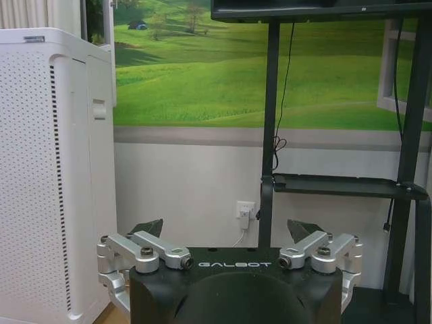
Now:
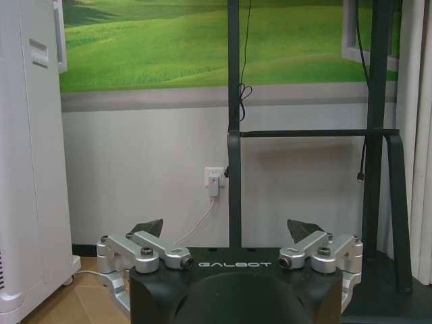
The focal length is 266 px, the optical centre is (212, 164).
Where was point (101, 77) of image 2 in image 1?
[146, 114]
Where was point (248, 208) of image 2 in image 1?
[276, 240]
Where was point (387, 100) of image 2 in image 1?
[421, 150]
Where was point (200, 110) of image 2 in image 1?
[235, 148]
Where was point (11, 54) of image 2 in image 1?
[80, 117]
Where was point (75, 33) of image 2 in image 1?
[125, 72]
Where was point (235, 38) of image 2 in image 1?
[273, 91]
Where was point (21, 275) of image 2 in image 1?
[83, 299]
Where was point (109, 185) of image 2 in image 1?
[149, 210]
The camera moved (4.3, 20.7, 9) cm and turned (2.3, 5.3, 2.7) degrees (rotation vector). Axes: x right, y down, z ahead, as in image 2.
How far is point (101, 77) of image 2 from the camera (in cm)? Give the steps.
Same point in image 1: (146, 114)
Lens distortion: small
Corrected for the turn = (146, 114) rotated by (-2.3, -5.3, -2.7) degrees = (118, 128)
Parallax in y = 128 − 77 = 51 px
Pixels from centre = 128 − 164 = -36 px
Depth = (focal length × move down − pixels from centre × move ahead) ÷ parallax = (266 × 20.7 − (-36) × 9) ÷ 51 = (5506.2 − (-324)) ÷ 51 = 5830.2 ÷ 51 = 114.3 cm
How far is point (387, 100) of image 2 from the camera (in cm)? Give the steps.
Same point in image 1: (421, 150)
Lens distortion: small
Corrected for the turn = (421, 150) rotated by (-2.3, -5.3, -2.7) degrees = (383, 153)
Parallax in y = 153 − 100 = 53 px
Pixels from centre = 153 − 164 = -11 px
Depth = (focal length × move down − pixels from centre × move ahead) ÷ parallax = (266 × 20.7 − (-11) × 9) ÷ 53 = (5506.2 − (-99)) ÷ 53 = 5605.2 ÷ 53 = 105.8 cm
